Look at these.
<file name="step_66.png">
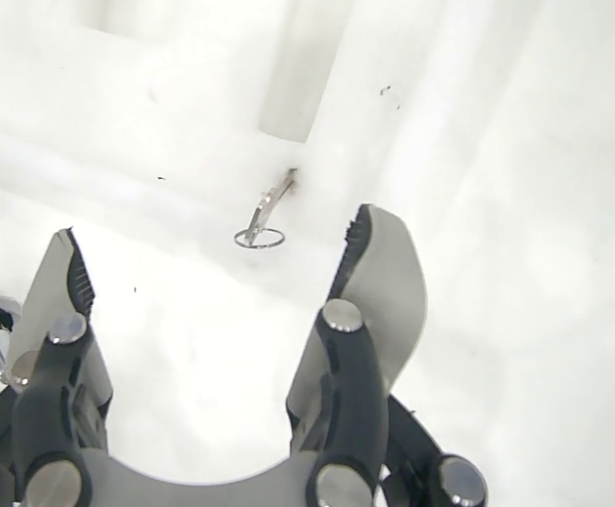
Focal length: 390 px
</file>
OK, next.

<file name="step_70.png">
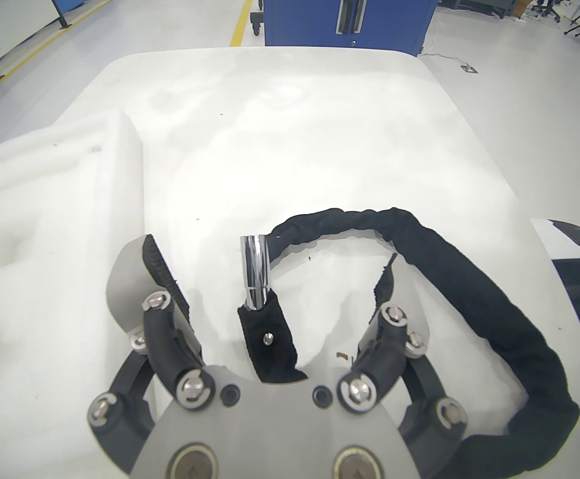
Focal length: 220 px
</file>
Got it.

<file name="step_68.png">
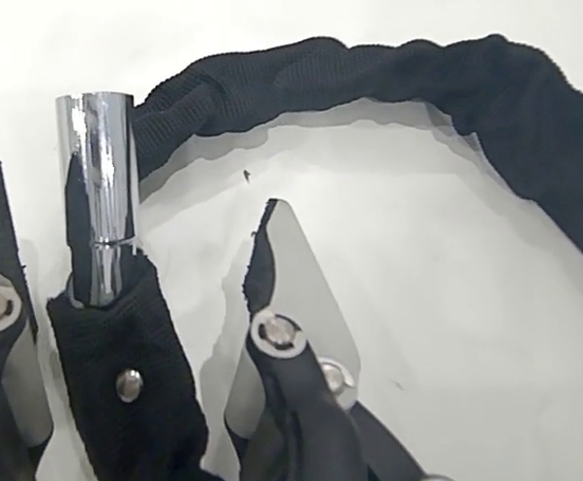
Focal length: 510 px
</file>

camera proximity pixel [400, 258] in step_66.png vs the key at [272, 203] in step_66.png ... pixel [400, 258] in step_66.png
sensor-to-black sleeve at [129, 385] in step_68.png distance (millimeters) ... 110
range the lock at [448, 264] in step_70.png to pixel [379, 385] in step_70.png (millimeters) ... 133
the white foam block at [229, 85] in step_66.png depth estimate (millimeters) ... 159
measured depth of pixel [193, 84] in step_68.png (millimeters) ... 147
